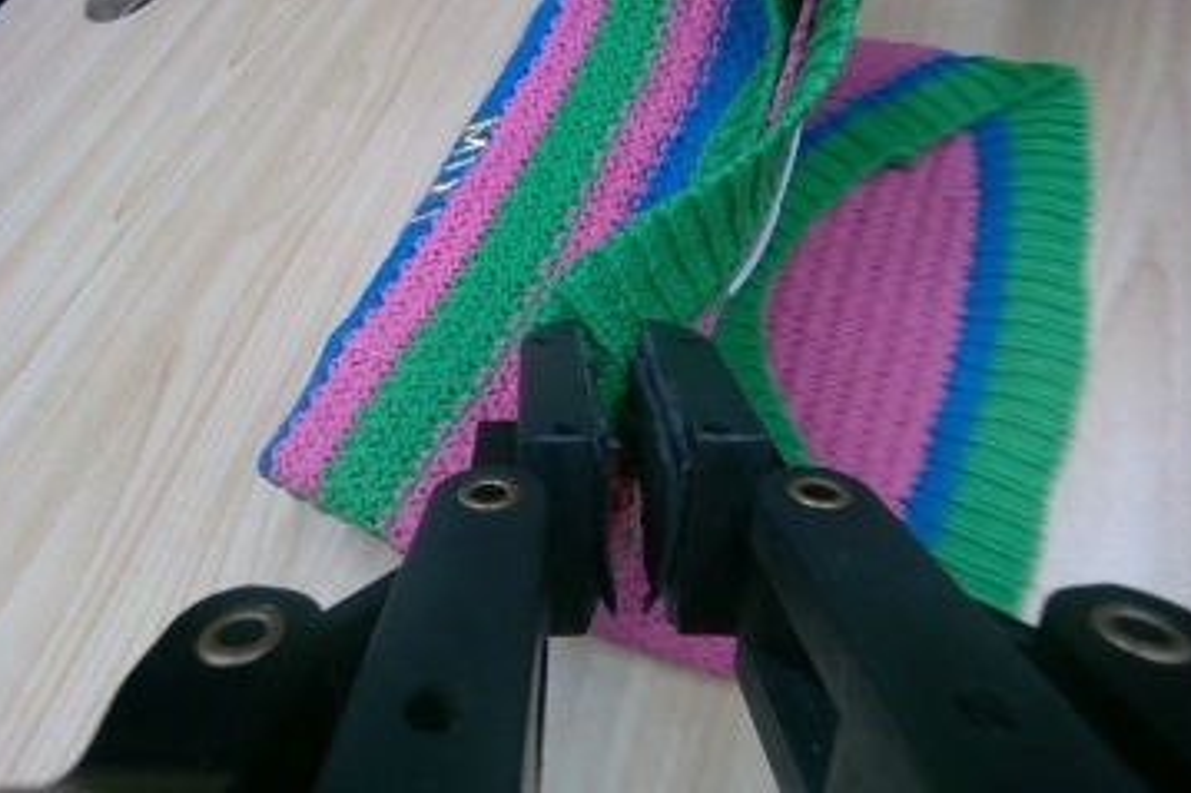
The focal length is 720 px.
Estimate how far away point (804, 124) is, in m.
0.180
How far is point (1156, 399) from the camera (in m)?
0.138
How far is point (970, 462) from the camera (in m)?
0.139
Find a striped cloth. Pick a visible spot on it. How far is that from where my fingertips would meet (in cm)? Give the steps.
Where the fingertips would meet: at (621, 408), depth ≈ 11.2 cm
Striped cloth: at (608, 204), depth ≈ 15.9 cm
Forward = object depth - fingertip depth = 15.9 - 11.2 = 4.7 cm
Right of the fingertips ≈ 0.1 cm
Down from the fingertips ≈ -4.4 cm
Distance = sqrt(forward^2 + right^2 + down^2) = sqrt(4.7^2 + 0.1^2 + (-4.4)^2) = 6.4 cm
